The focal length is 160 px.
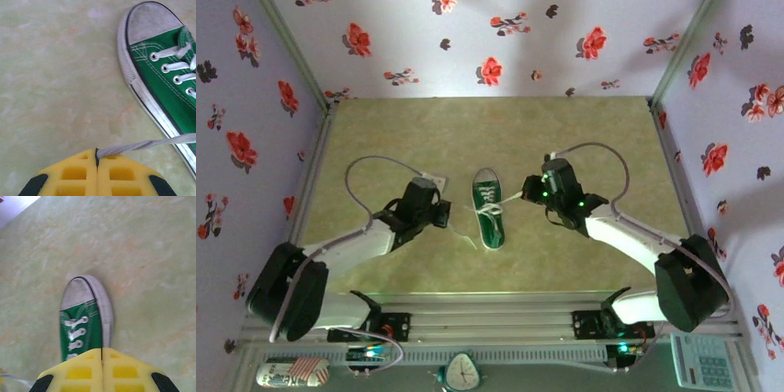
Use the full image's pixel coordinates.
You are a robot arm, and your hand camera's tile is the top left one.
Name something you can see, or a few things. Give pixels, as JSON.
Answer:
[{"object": "taut white lace", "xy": [157, 143]}]

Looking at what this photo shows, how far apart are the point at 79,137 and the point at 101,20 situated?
0.157 metres

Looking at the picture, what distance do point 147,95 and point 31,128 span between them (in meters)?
0.124

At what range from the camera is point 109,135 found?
170mm

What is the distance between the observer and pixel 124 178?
7.3 centimetres

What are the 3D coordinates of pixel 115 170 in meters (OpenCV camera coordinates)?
(0.008, 0.032, 0.071)

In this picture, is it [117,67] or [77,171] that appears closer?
[77,171]

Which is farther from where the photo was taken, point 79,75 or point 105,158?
point 79,75

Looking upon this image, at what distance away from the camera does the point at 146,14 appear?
0.585ft

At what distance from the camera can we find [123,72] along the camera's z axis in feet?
0.618

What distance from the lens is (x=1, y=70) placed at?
0.581 feet

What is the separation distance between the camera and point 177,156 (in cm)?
17.3

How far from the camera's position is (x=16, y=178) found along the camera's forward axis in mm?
147

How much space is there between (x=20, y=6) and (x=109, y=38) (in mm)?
124

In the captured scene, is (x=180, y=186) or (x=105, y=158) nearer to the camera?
(x=105, y=158)

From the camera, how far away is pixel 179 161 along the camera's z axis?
17.1 cm

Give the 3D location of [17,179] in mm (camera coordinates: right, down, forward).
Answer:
(-74, 75, 147)

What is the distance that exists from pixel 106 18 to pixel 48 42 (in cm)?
8.7
